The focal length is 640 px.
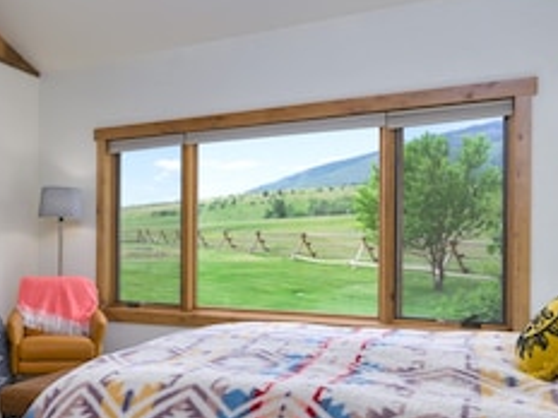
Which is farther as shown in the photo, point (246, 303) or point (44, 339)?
point (246, 303)

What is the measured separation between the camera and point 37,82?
524 centimetres

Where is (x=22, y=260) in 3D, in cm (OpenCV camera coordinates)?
(-210, 42, 493)

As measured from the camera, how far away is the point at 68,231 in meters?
5.05

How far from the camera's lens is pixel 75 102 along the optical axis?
5138 mm

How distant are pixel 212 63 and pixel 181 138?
58 centimetres

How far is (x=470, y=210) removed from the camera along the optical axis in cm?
440

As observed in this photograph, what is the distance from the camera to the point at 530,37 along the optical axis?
168 inches

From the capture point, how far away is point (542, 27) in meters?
4.25

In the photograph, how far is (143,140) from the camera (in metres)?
5.01

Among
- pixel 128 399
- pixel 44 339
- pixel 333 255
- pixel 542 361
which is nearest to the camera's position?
pixel 128 399

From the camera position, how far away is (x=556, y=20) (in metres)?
4.24

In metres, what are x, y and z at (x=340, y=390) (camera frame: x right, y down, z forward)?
(0.13, 0.45, 1.65)

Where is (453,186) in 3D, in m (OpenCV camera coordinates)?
(0.98, -0.12, 4.43)

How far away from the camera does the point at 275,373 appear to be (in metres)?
1.87

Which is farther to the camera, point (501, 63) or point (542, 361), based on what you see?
point (501, 63)

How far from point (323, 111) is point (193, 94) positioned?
979 mm

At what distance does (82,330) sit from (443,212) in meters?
2.43

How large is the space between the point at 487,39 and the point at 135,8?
2184 mm

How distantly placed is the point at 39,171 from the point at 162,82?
131 cm

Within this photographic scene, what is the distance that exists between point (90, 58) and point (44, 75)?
515 millimetres

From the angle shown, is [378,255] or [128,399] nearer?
[128,399]

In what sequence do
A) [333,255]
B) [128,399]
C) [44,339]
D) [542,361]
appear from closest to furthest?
1. [128,399]
2. [542,361]
3. [44,339]
4. [333,255]
